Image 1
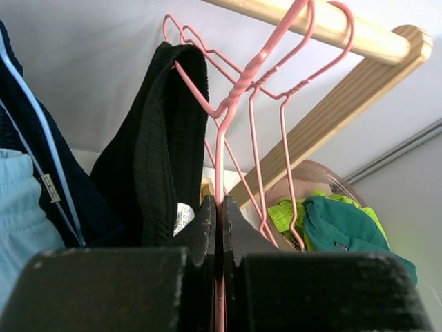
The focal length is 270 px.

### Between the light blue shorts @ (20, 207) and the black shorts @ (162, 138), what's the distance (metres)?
0.101 meters.

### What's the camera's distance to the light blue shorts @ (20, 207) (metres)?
0.170 meters.

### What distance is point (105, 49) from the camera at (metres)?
0.454 meters.

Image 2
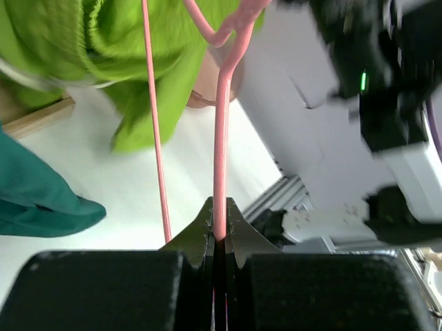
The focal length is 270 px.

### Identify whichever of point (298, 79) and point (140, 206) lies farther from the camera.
Point (298, 79).

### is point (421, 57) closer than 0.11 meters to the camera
No.

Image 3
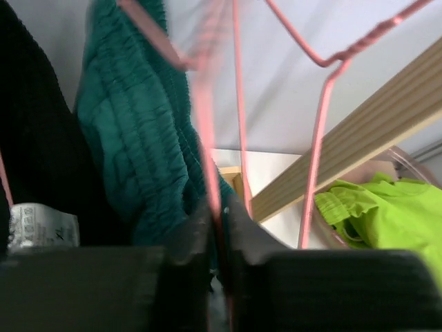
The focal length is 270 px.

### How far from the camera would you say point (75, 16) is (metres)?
0.335 meters.

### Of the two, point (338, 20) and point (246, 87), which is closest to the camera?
Point (338, 20).

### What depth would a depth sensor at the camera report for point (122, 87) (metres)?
0.201 meters.

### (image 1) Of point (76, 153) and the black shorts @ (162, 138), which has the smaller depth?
The black shorts @ (162, 138).

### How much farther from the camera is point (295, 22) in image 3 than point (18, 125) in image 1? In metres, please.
0.110 meters.

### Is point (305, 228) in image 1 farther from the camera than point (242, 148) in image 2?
No.

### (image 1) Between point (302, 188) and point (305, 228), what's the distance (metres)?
0.284 meters.

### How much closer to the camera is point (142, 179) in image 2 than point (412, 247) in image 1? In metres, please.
0.234 meters.

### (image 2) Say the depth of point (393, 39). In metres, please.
0.248 meters.

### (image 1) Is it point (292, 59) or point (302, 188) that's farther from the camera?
Point (302, 188).

